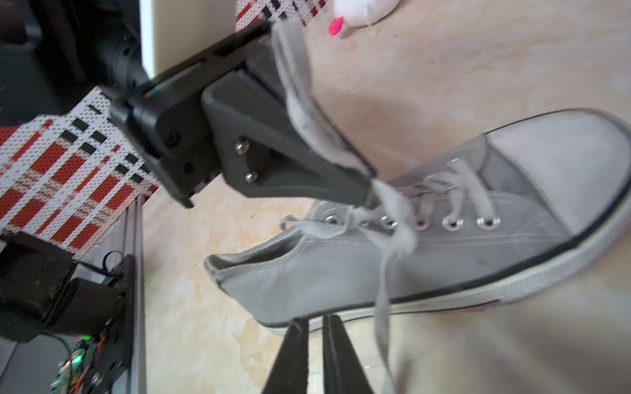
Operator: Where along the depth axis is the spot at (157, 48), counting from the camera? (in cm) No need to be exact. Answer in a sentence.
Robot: That's 10 cm.
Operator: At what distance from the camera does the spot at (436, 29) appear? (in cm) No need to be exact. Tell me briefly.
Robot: 30 cm, roughly.
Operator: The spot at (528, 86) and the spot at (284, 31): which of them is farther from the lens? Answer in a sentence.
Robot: The more distant is the spot at (528, 86).
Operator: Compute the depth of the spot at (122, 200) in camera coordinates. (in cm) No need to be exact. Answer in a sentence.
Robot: The spot at (122, 200) sits about 56 cm away.
